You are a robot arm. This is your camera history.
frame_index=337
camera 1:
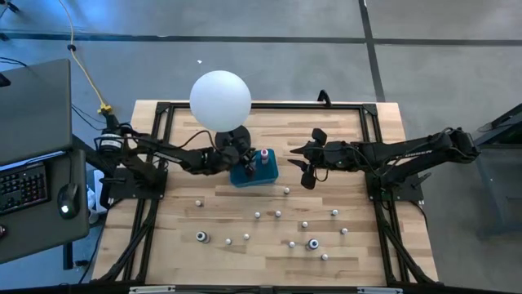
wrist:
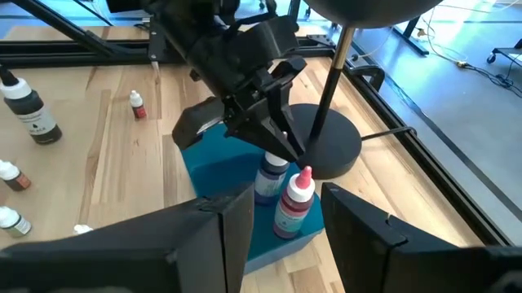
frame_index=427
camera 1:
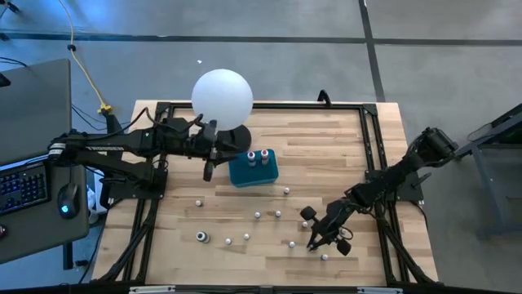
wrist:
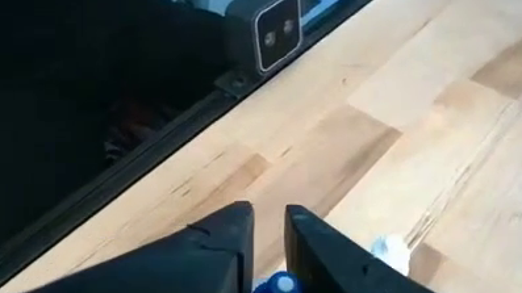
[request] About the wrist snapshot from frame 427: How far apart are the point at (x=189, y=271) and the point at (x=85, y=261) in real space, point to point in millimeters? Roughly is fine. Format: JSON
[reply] {"result_mm": 173}
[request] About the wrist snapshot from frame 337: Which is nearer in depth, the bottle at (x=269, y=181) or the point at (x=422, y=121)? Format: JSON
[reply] {"result": "bottle at (x=269, y=181)"}
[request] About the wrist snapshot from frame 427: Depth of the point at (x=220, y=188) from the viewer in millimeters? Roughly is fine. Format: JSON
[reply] {"result_mm": 242}
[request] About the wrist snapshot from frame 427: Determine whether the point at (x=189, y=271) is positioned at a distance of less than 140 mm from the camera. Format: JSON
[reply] {"result": true}
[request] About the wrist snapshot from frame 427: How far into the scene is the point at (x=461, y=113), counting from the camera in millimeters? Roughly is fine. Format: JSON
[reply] {"result_mm": 274}
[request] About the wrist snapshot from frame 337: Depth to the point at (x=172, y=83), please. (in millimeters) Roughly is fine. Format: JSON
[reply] {"result_mm": 516}
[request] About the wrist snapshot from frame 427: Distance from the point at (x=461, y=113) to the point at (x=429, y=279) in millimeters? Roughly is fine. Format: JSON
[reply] {"result_mm": 117}
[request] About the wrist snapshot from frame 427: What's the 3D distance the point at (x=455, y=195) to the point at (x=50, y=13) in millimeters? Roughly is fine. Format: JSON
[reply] {"result_mm": 620}
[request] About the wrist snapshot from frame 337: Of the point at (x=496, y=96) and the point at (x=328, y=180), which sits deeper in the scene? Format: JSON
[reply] {"result": "point at (x=496, y=96)"}
